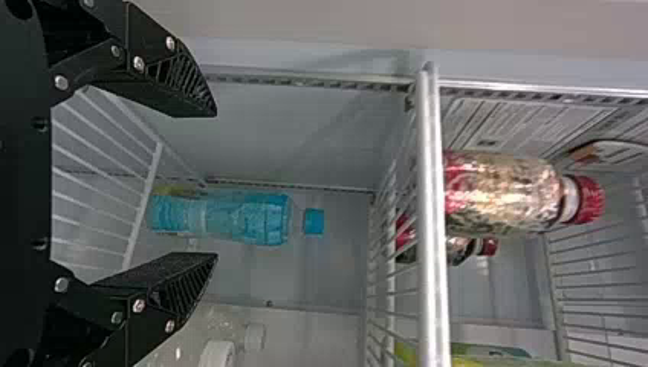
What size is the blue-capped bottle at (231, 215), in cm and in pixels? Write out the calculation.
Physical size ≈ 19.9 cm
Opposite edges: (149, 209), (322, 223)
Apparent size = √((322 - 149)² + (223 - 209)²) = 174 px
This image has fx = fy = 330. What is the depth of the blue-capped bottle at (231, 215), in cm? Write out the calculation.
Distance = focal length · physical size / apparent size = 330 · 19.9 / 174 = 37.7 cm
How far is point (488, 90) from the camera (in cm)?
27.4
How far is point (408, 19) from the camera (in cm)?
21.6
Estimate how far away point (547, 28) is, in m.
0.21
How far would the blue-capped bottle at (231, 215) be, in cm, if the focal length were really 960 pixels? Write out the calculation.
Distance = focal length · physical size / apparent size = 960 · 19.9 / 174 = 109.8 cm
